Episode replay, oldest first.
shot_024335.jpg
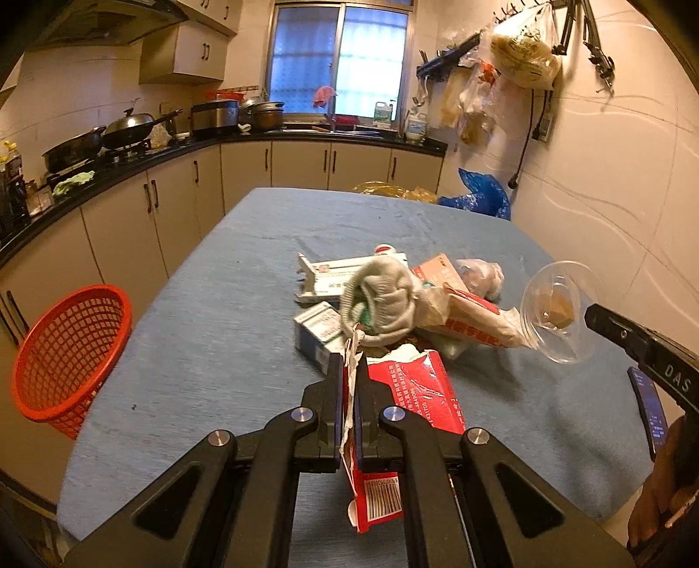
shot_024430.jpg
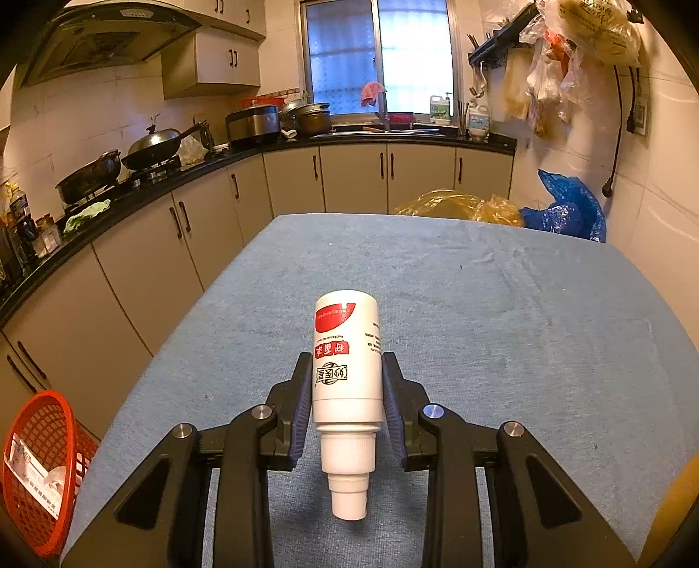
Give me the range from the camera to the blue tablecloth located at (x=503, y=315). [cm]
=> about 22.7 cm
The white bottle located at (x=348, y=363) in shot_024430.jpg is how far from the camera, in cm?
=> about 9.8 cm
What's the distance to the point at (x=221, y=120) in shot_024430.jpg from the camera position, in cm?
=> about 160.2 cm
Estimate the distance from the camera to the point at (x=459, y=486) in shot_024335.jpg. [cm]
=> about 5.9 cm
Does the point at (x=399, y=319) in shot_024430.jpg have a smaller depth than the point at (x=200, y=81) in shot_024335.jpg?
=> yes
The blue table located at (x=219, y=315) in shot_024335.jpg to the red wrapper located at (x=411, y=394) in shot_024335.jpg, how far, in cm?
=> about 20.4 cm
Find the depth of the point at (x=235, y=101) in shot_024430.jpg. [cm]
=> about 163.3 cm
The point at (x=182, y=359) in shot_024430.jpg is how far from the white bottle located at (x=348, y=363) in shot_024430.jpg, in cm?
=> about 18.0 cm
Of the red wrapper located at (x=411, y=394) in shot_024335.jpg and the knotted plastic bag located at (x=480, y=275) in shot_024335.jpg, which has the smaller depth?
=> the red wrapper
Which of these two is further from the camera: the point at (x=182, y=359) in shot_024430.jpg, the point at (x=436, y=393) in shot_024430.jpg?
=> the point at (x=182, y=359) in shot_024430.jpg
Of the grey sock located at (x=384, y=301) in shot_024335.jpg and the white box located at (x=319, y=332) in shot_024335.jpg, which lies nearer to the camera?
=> the grey sock
